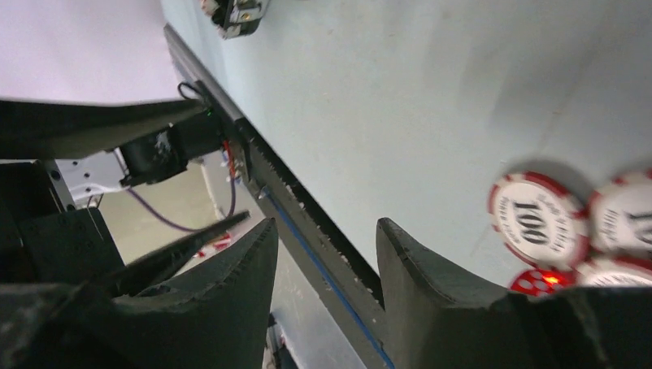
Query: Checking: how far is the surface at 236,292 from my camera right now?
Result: Roughly 0.084 m.
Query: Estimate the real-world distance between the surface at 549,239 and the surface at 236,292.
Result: That's roughly 0.112 m.
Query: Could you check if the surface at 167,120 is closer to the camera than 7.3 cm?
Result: No.
